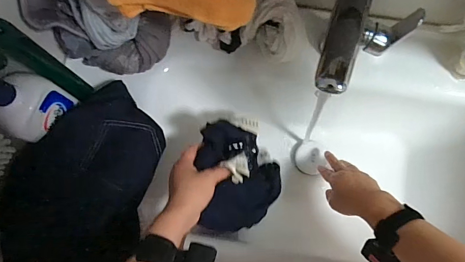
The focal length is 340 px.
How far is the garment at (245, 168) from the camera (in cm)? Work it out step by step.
Edge pixels: (230, 120), (230, 234)
True size ≈ 17.8 cm
Size in the image = 234 - 120 = 114 px
Distance = focal length · true size / size in the image = 340 · 17.8 / 114 = 53.1 cm
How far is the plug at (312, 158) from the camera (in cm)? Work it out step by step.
Edge pixels: (310, 140), (310, 175)
True size ≈ 6.9 cm
Size in the image = 175 - 140 = 35 px
Distance = focal length · true size / size in the image = 340 · 6.9 / 35 = 67.0 cm
